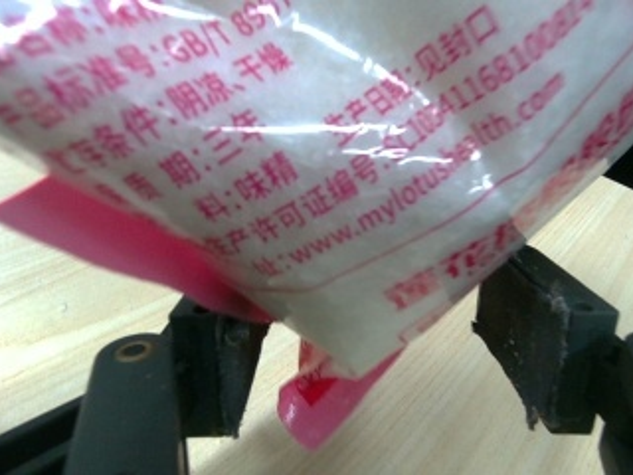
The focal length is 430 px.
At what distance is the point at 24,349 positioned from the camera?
13.8cm

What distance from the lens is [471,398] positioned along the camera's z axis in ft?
0.47

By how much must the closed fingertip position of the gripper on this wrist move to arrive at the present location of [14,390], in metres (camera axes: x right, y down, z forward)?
(-0.102, 0.037, 0.015)

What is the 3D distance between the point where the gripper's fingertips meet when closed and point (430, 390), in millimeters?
58

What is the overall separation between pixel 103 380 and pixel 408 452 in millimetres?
97

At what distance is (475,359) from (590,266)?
0.10 metres

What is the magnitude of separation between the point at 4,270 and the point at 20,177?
0.204 feet

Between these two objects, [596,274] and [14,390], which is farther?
[596,274]

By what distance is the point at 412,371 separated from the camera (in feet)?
0.49

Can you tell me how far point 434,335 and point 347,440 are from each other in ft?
0.18

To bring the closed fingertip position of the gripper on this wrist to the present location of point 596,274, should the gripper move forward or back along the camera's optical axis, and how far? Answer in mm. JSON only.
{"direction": "forward", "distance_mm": 90}

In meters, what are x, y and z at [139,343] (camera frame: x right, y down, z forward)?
(-0.028, 0.017, 0.070)

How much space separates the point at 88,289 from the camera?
0.16 metres

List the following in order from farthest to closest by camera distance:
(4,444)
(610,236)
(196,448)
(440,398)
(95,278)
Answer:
(610,236) > (95,278) > (440,398) > (196,448) > (4,444)

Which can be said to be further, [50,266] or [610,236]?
[610,236]

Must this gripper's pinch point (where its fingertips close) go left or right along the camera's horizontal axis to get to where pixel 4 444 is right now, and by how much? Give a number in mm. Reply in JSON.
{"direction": "left", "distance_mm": 60}

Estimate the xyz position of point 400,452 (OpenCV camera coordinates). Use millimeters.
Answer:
(25, 64, 126)

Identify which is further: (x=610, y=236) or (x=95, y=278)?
(x=610, y=236)

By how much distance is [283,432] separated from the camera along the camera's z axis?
0.417 feet

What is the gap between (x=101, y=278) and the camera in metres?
0.16

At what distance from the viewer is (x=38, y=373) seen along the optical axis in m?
0.13

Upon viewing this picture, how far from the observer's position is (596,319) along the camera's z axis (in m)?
0.07

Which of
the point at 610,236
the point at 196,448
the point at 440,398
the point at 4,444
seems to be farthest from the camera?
the point at 610,236

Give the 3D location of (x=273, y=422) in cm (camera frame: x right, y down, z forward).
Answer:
(-1.2, 5.5, 12.9)

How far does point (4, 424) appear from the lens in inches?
4.53

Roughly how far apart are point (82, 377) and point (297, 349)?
6.6 cm

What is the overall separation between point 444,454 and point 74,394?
0.363 feet
